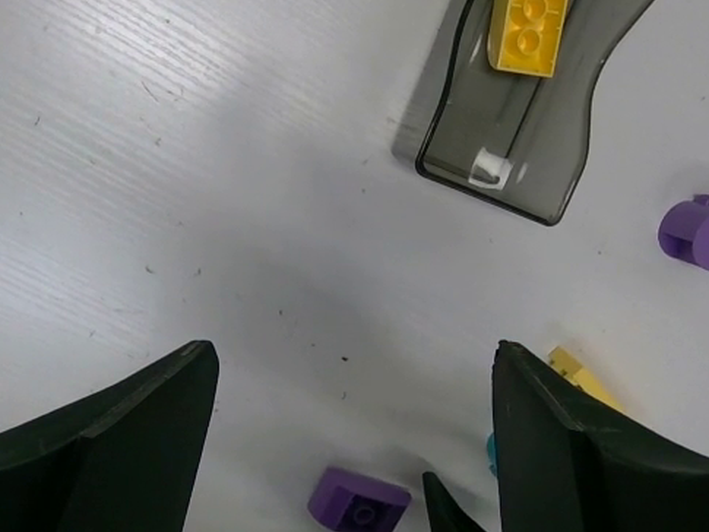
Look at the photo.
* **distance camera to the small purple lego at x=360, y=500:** 35.4 cm.
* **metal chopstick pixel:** No metal chopstick in view.
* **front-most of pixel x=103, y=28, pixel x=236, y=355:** Pixel x=103, y=28.
